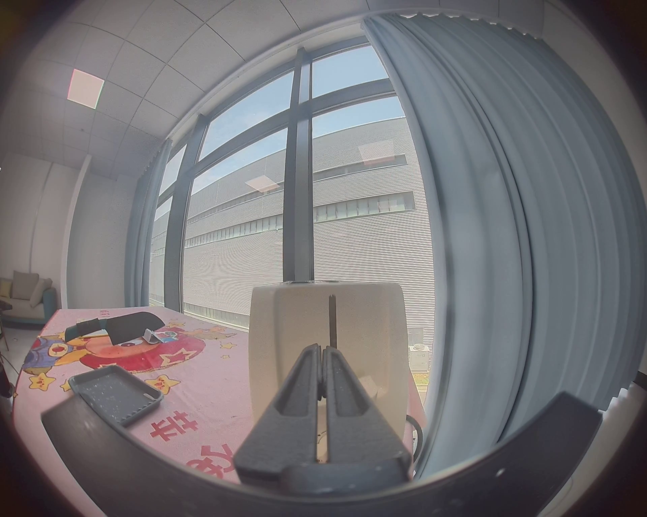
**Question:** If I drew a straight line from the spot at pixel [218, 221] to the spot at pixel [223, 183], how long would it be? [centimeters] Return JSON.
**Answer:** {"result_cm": 32.0}

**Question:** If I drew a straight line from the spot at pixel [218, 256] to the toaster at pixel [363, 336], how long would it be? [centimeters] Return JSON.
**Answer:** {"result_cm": 127.1}

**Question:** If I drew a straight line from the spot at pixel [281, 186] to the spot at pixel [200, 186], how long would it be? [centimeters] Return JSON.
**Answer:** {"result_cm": 108.8}

